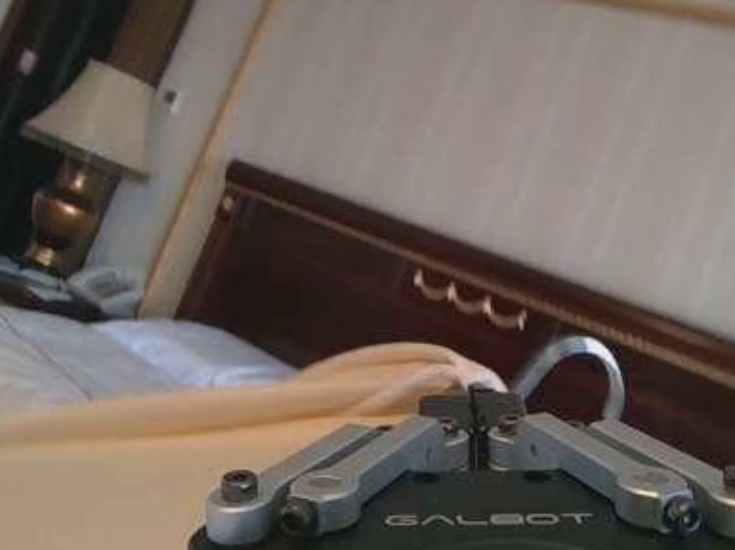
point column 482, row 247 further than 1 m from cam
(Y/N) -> Y
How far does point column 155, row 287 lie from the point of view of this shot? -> Approximately 2.67 m
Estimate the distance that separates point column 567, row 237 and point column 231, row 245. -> Approximately 1.09 m
